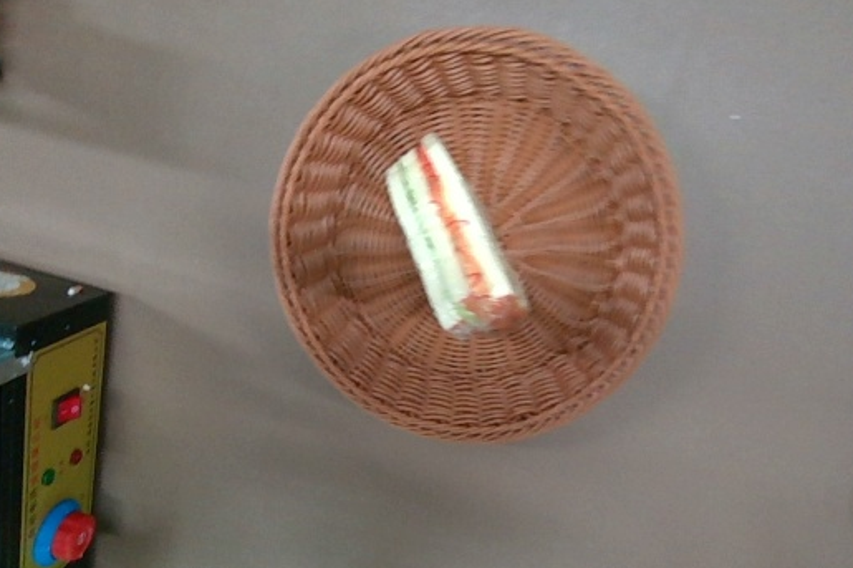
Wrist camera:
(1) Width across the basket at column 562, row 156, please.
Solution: To fit around the basket at column 562, row 156, the fingers should spread 0.29 metres.
